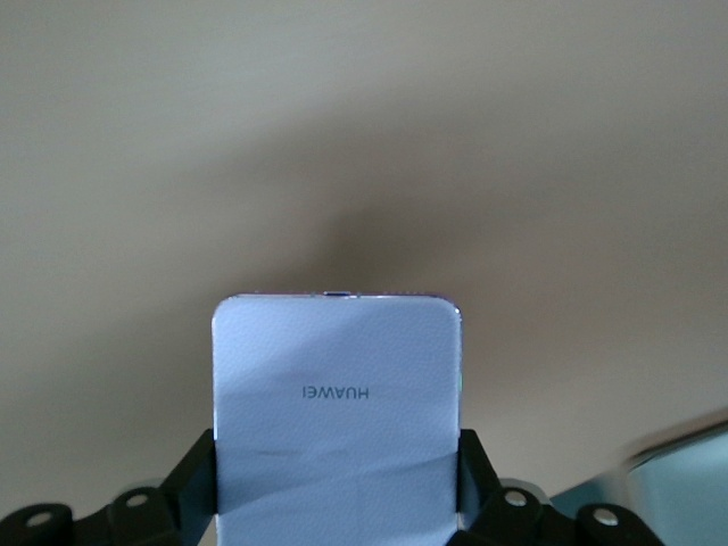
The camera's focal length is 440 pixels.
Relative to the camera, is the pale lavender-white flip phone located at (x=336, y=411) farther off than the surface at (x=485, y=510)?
Yes.
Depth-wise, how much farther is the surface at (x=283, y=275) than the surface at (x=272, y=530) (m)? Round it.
0.15 metres.
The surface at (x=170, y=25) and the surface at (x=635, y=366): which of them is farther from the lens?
The surface at (x=635, y=366).
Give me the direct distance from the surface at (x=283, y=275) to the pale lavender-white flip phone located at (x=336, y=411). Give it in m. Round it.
0.17 metres.
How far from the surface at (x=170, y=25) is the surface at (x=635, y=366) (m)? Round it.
0.40 metres.
